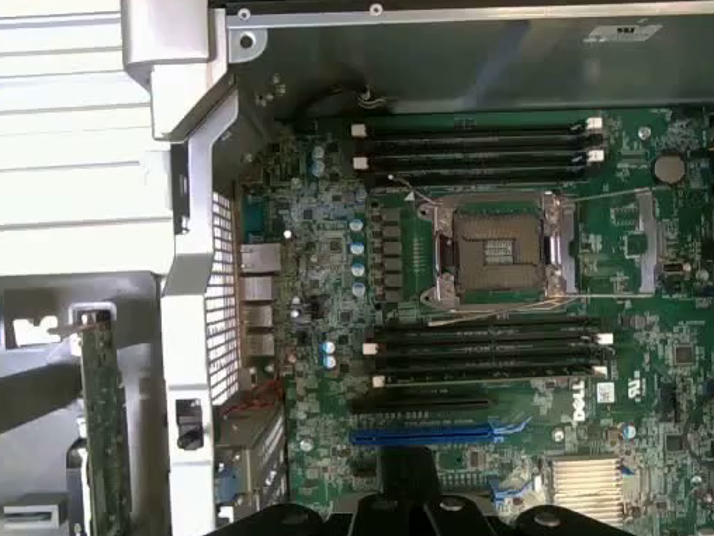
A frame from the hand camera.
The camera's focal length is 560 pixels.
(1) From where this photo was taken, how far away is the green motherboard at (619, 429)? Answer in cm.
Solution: 35.3 cm
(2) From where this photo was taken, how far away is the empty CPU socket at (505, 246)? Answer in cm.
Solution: 35.6 cm
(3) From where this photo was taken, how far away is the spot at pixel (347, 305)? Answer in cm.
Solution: 35.7 cm
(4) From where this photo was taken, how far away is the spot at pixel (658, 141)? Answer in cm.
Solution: 35.6 cm
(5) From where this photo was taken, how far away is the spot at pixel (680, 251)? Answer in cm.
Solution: 35.4 cm
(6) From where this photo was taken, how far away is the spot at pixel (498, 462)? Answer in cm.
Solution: 35.3 cm
